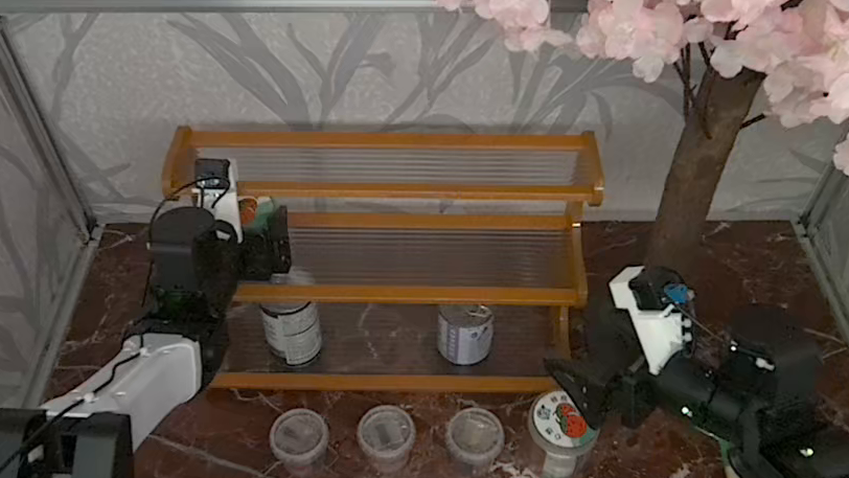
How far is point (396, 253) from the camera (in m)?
1.199
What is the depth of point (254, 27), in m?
1.019
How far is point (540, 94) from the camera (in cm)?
110.9
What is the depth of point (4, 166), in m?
1.063
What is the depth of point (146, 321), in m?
0.735
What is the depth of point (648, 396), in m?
0.698
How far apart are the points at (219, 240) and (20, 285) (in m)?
0.454
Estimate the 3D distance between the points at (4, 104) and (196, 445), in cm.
53.9
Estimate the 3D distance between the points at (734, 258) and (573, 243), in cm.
36.7
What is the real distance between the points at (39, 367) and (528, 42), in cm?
87.4
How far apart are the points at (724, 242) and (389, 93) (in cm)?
57.3
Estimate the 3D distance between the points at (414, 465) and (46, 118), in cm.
71.7
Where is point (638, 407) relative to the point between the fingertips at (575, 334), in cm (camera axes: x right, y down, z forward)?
4.0, 6.1, -8.0
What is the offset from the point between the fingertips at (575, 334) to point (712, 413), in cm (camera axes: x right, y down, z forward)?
9.2, 6.0, -12.0
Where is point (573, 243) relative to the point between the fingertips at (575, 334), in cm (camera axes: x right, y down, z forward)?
3.7, -10.2, 19.1
